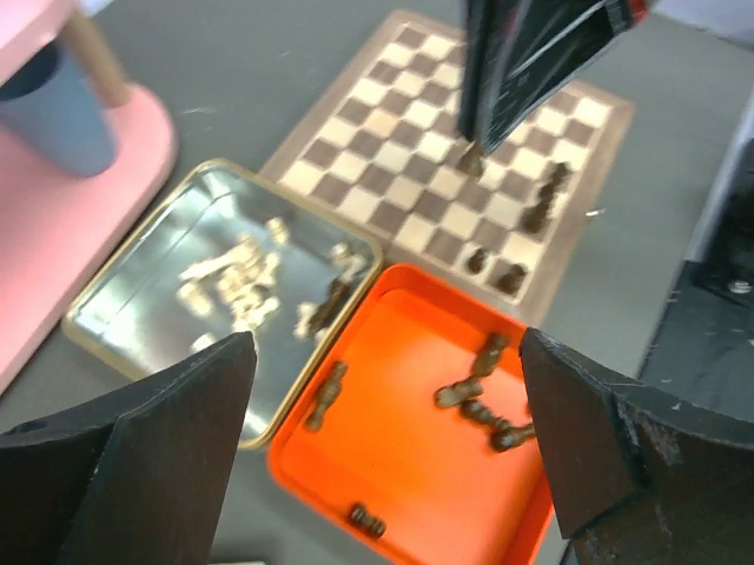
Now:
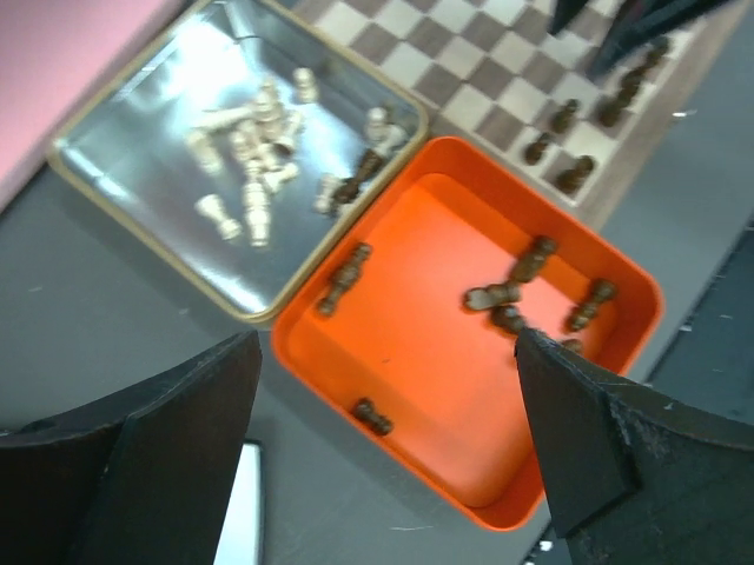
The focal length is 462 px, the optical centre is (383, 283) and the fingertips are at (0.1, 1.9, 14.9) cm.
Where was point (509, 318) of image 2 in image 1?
[475, 411]
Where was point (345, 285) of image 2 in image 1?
[329, 400]
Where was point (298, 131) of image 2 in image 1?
[274, 270]
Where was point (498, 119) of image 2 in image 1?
[442, 239]
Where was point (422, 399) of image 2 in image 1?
[410, 496]
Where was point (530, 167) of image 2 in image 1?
[474, 276]
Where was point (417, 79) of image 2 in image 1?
[370, 214]
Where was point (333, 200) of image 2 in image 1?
[310, 326]
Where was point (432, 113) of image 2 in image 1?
[385, 242]
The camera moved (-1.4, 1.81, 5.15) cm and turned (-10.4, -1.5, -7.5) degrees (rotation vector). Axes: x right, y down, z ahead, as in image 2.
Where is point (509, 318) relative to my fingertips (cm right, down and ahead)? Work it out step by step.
In image 1: (475, 411)
Lens distortion: small
Corrected for the turn = (475, 411) rotated by (10.4, 1.5, 7.5) degrees = (473, 336)
Disparity in x = 473 − 509 = -36 px
Pixels from centre = 473 − 383 = 90 px
Depth = (focal length × move right − pixels from centre × move ahead) / disparity = (462 × (-1.4) − 90 × 5.15) / (-36) = (-646.8 − 463.5) / (-36) = -1110.3 / (-36) = 30.8 cm
Right of the camera = (x − centre x) × depth / focal length = (509 − 383) × 30.8 / 462 = 8.4 cm
Down from the camera = (y − centre y) × depth / focal length = (318 − 283) × 30.8 / 462 = 2.3 cm
From the fingertips = (right, down, depth) − fingertips = (8.4, 2.3, 30.8) − (0.1, 1.9, 14.9) = (8.3, 0.4, 15.9) cm
Between the fingers? no
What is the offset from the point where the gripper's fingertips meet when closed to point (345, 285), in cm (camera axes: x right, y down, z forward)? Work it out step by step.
In image 1: (329, 400)
Lens distortion: small
Corrected for the turn = (329, 400) rotated by (10.4, 1.5, 7.5) degrees = (334, 307)
Disparity in y = 307 − 285 = 22 px
Pixels from centre = 307 − 283 = 24 px
Depth = (focal length × move down − pixels from centre × move ahead) / disparity = (462 × 1.81 − 24 × 5.15) / 22 = (836.22 − 123.6) / 22 = 712.62 / 22 = 32.4 cm
Right of the camera = (x − centre x) × depth / focal length = (345 − 383) × 32.4 / 462 = -2.7 cm
Down from the camera = (y − centre y) × depth / focal length = (285 − 283) × 32.4 / 462 = 0.1 cm
From the fingertips = (right, down, depth) − fingertips = (-2.7, 0.1, 32.4) − (0.1, 1.9, 14.9) = (-2.8, -1.8, 17.5) cm
Between the fingers? no
